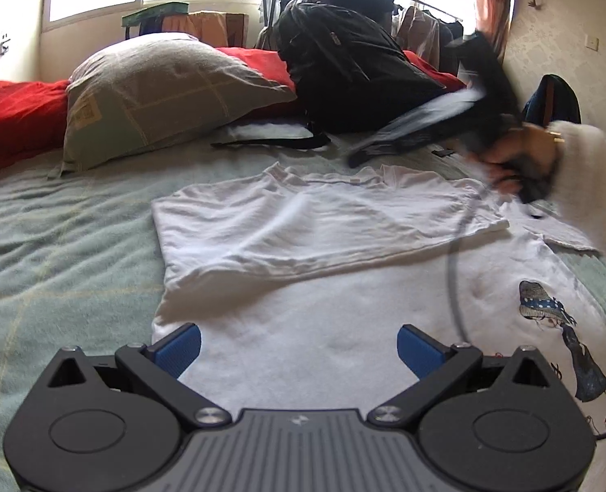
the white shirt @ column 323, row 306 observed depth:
21.4 cm
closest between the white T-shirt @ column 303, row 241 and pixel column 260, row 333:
Pixel column 260, row 333
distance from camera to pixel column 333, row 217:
30.8 cm
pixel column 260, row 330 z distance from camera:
19.2 cm
